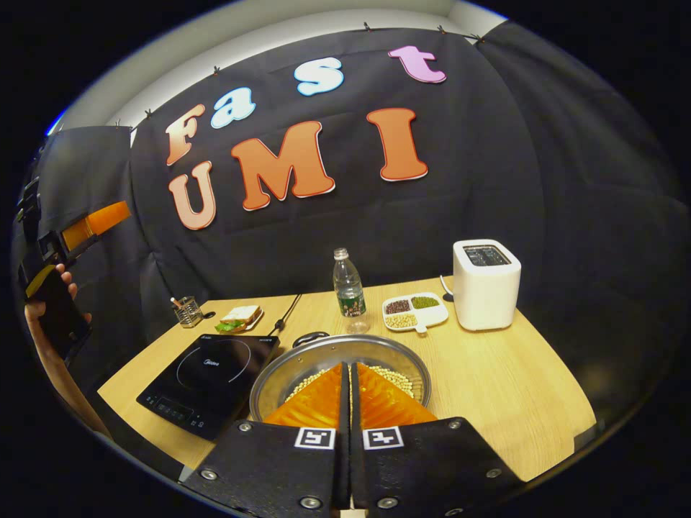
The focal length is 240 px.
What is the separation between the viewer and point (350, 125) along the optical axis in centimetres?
56.4

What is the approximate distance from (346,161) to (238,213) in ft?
1.338

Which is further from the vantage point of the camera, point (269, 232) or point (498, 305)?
point (269, 232)

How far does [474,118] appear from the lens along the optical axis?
19.29 inches

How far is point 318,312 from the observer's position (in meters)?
0.627

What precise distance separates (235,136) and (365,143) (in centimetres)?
44.1

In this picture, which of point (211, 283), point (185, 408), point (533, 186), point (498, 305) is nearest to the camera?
point (185, 408)

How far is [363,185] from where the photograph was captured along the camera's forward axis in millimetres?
634

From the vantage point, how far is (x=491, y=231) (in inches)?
24.44

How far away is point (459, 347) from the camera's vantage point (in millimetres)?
357

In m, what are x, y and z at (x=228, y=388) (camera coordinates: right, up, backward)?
(-0.198, -0.245, -0.290)

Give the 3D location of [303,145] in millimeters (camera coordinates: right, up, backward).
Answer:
(-126, 384, -600)

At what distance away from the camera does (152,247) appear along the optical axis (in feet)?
2.502

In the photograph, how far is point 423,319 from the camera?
468 millimetres

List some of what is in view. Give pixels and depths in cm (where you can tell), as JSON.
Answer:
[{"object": "dark looped handle", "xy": [310, 337]}, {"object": "wooden counter", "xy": [519, 388], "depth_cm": 21.0}, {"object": "cooktop", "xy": [209, 381], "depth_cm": 30.6}, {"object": "pot", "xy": [339, 360]}]

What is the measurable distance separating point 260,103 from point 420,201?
2.099 ft

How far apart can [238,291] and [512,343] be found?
3.005 feet

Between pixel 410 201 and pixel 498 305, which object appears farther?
pixel 410 201
